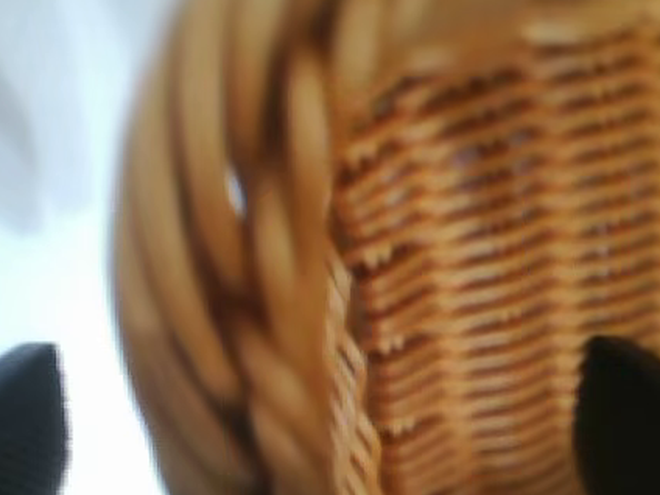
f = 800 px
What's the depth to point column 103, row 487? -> 17.9 centimeters.
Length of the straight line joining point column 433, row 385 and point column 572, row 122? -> 5.8 centimeters.
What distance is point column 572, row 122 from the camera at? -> 14.7 centimeters.
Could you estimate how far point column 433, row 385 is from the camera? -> 16.2 centimeters.
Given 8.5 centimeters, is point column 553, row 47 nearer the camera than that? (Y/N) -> N.
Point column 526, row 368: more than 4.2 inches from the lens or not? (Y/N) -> Y.
